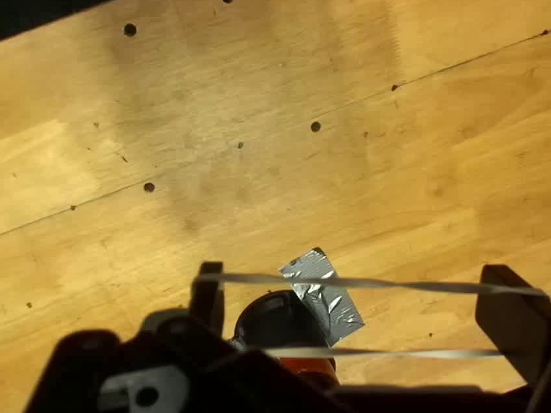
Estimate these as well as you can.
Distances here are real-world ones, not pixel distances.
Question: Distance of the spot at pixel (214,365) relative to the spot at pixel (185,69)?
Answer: roughly 0.335 meters

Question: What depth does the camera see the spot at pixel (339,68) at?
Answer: Depth: 0.414 meters.

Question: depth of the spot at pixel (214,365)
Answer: Roughly 0.092 meters.

